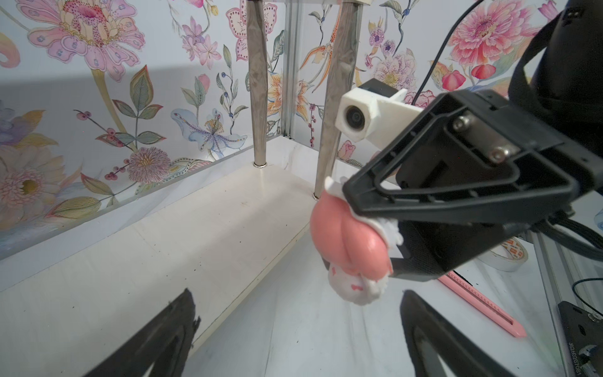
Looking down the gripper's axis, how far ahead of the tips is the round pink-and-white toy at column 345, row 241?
11 mm

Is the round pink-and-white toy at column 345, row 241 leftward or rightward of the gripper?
Right

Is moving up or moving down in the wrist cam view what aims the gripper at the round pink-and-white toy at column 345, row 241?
Up

